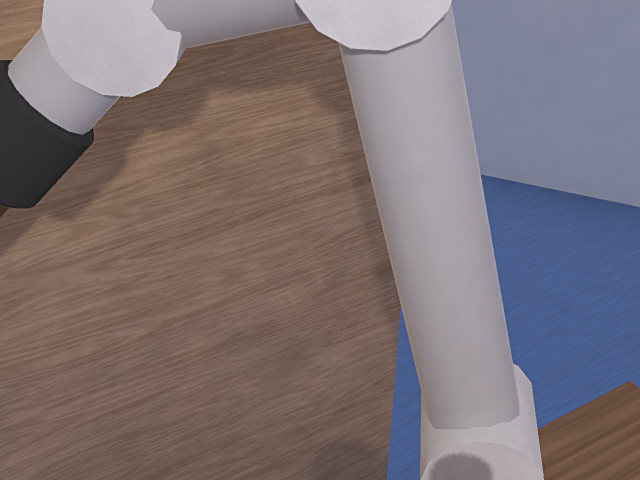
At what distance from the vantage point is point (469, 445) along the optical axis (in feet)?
1.75

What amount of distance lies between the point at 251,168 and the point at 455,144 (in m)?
0.44

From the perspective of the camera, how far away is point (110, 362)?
892 millimetres

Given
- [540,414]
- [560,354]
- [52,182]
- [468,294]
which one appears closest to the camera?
[468,294]

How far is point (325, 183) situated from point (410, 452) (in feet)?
3.33

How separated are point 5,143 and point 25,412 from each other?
1.404 ft

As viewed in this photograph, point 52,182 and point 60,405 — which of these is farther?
point 60,405

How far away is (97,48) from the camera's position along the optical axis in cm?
48.4

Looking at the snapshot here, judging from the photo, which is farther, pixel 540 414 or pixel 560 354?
pixel 560 354

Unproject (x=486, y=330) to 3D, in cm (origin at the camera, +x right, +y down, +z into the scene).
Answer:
(8.9, 4.9, 51.0)

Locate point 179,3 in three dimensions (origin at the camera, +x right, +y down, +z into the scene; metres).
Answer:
(-0.068, -0.114, 0.460)

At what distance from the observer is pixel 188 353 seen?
944 millimetres

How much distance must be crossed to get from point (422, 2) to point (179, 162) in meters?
0.46

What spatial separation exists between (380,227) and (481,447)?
1.645ft

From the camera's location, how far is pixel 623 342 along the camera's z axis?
2123 millimetres

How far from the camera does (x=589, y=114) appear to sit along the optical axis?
255.1 cm

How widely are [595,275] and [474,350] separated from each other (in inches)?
75.80

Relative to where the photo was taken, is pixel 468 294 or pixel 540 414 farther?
pixel 540 414

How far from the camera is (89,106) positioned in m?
0.51

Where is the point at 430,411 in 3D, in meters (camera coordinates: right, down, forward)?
(0.064, 0.100, 0.553)

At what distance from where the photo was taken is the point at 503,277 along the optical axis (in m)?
2.33

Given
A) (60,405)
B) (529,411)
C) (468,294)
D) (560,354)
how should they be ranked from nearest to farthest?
(468,294)
(529,411)
(60,405)
(560,354)

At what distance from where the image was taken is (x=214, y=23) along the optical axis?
1.516 feet
